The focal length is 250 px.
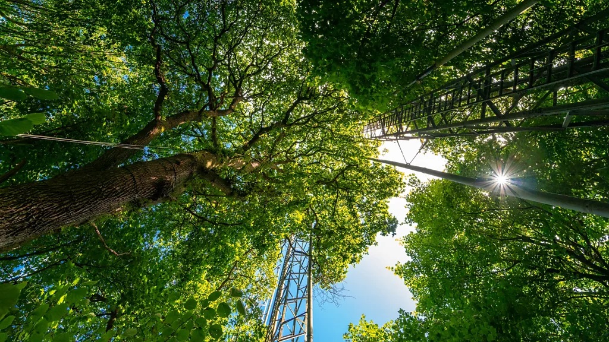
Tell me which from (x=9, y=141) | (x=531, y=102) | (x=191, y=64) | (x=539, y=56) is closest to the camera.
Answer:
(x=9, y=141)

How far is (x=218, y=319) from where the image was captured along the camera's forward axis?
7098 millimetres

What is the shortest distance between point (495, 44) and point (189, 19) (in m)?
8.87

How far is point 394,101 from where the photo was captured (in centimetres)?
745

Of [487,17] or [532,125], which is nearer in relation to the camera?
[487,17]

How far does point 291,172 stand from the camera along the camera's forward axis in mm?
8641

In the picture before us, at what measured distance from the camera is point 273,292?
13820mm

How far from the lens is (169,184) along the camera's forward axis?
520 cm

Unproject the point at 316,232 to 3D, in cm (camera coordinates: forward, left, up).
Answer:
(964, -45, -241)

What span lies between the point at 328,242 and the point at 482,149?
6670mm

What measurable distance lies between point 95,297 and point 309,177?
757 cm

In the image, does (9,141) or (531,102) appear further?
(531,102)

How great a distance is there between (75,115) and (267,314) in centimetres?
1686

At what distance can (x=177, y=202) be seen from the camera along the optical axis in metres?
6.61

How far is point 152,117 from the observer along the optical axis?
892cm

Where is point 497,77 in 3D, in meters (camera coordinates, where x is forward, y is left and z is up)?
(6.89, -5.41, 2.62)

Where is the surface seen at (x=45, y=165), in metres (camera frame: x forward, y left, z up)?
(5.25, 5.52, 0.12)

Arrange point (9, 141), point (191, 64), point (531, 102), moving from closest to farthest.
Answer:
point (9, 141) → point (531, 102) → point (191, 64)

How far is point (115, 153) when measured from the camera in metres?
5.36

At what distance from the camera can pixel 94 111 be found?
533 centimetres

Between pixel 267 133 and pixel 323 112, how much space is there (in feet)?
8.24

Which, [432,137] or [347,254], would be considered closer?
[432,137]

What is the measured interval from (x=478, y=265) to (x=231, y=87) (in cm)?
1169
